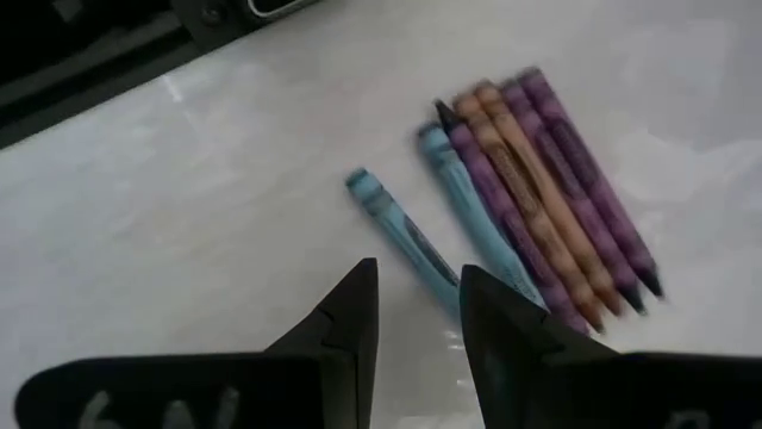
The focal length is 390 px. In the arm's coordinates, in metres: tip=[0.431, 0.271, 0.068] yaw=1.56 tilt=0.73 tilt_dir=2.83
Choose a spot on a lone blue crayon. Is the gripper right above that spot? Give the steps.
Lone blue crayon: pixel (401, 229)
Spot straight below the gripper: (406, 289)
Error right in the image ~ -0.002 m
Error up in the image ~ 0.019 m
Image right, in the arm's axes = (cos(yaw), sin(yaw)) = (cos(1.56), sin(1.56)) = (0.011, 1.000)
Image up, in the arm's axes = (-sin(yaw), cos(yaw)) = (-1.000, 0.011)
Move = error right * image right + error up * image up = -0.002 * (0.011, 1.000) + 0.019 * (-1.000, 0.011) = (-0.019, -0.002) m
New position = tip + move = (0.431, 0.271) + (-0.019, -0.002) = (0.412, 0.269) m
Distance to move = sqrt((-0.019)**2 + (-0.002)**2) = 0.019 m
Lined up (within 0.02 m)? 0.019 < 0.02, so yes
